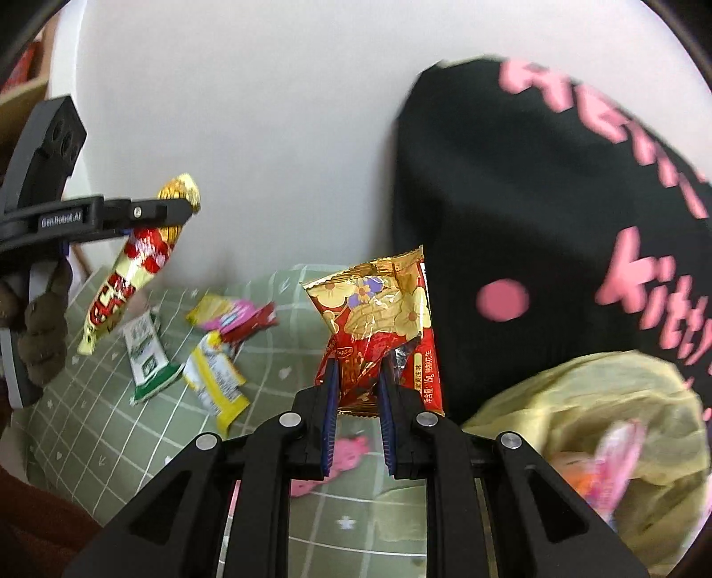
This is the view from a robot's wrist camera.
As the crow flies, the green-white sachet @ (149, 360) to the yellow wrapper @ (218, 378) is 11.4 centimeters.
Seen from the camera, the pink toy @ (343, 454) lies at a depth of 20.7 centimeters.
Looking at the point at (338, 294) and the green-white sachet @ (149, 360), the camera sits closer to the point at (338, 294).
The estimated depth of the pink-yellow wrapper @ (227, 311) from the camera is 30.5 centimeters.
